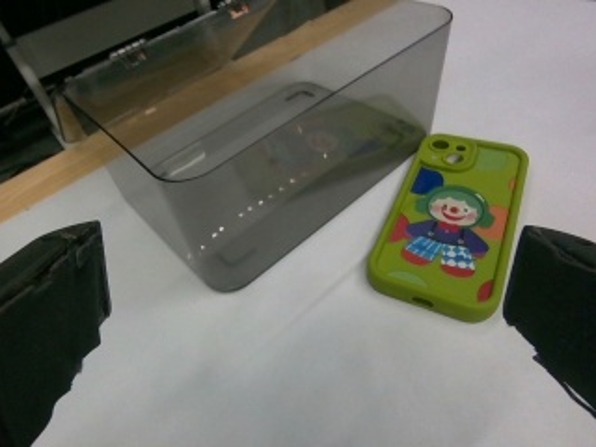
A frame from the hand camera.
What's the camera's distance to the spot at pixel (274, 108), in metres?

Roughly 0.403 metres

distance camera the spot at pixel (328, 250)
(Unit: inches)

Roughly 10.9 inches

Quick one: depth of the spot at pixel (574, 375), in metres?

Roughly 0.075 metres

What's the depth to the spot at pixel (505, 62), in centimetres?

Roughly 41.3 centimetres

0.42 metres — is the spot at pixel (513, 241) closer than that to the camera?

Yep

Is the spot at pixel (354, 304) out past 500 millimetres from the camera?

Nope

